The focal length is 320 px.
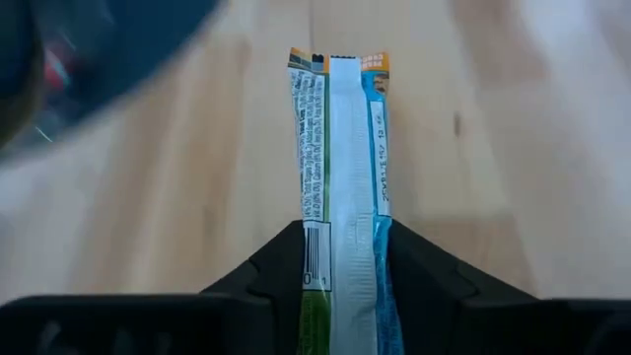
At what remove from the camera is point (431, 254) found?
77 mm

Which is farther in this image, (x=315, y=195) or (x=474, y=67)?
(x=474, y=67)

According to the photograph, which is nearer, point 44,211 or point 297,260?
point 297,260

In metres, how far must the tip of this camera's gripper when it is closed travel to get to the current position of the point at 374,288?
0.03

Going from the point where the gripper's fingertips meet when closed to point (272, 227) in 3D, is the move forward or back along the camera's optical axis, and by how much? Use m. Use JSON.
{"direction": "forward", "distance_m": 0.043}

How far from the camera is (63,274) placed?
15.8cm

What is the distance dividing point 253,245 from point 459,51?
158 mm

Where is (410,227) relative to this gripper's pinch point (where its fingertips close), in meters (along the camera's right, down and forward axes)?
(0.031, 0.001, 0.032)

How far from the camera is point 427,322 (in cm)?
7.1

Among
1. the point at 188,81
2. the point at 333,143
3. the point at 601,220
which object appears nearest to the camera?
the point at 333,143

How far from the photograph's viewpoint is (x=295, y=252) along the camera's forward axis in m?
0.08

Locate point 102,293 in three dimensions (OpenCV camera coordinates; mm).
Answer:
(-103, 53, 150)

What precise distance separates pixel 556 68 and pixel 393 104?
88 millimetres

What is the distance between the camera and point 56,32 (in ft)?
0.71

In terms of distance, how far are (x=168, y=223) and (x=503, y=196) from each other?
0.529 feet

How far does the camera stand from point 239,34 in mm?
224

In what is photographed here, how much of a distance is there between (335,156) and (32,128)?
219mm

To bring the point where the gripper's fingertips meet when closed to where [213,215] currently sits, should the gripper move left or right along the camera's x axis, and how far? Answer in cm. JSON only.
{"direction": "left", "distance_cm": 6.2}

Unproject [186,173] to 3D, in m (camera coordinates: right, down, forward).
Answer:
(-0.072, -0.004, 0.175)

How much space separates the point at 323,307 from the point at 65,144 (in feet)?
0.68

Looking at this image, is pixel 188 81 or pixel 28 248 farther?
pixel 188 81

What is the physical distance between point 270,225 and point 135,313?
4.66 inches

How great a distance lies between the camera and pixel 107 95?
214 millimetres

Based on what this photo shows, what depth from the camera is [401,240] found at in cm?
8.8

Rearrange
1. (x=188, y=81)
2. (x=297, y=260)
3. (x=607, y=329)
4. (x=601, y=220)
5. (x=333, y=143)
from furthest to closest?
(x=188, y=81) > (x=601, y=220) > (x=333, y=143) > (x=297, y=260) > (x=607, y=329)

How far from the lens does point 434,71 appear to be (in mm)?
181

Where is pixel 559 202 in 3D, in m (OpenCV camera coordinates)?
(0.104, 0.009, 0.137)
